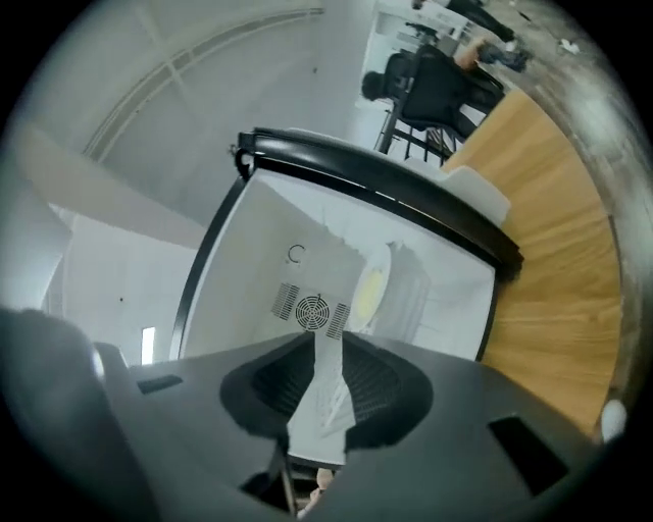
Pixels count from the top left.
- What's the straight distance from the surface at (237, 280) over to the surface at (444, 313) (millimetres)?
- 393 millimeters
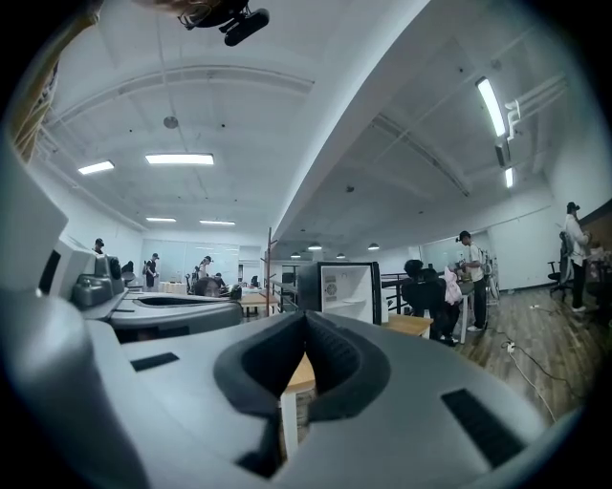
- What's the straight distance from the surface at (204, 144) over to the surface at (246, 193) (millimetres)?
- 1859 millimeters
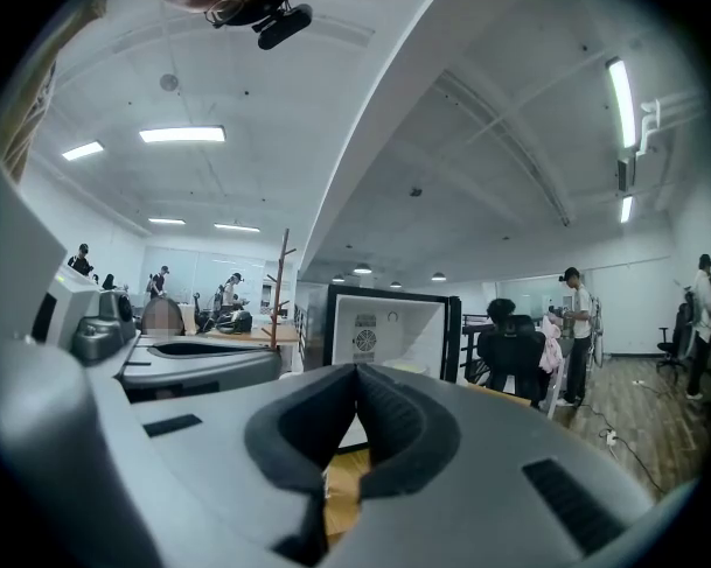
- What's the straight distance from the surface at (511, 226) over to the surface at (228, 175) (millimetres)?
- 6493 millimeters
